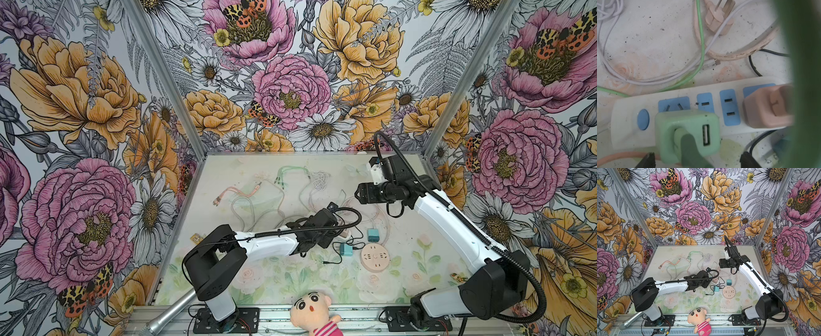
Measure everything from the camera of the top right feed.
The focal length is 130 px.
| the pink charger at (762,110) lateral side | right |
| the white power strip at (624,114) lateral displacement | 79 millimetres to the left |
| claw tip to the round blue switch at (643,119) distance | 76 millimetres |
